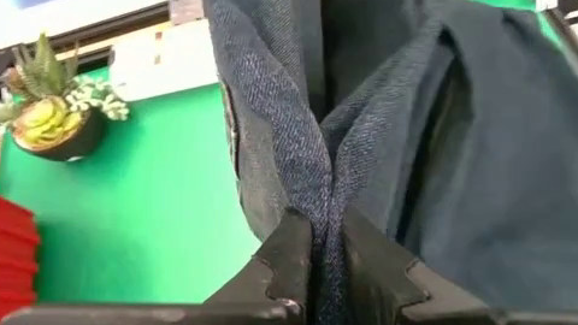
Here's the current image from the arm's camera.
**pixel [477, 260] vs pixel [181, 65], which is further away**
Pixel [181, 65].

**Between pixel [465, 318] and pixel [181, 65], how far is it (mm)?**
492 mm.

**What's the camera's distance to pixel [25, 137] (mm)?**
432 mm.

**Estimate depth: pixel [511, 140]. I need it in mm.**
387 mm.

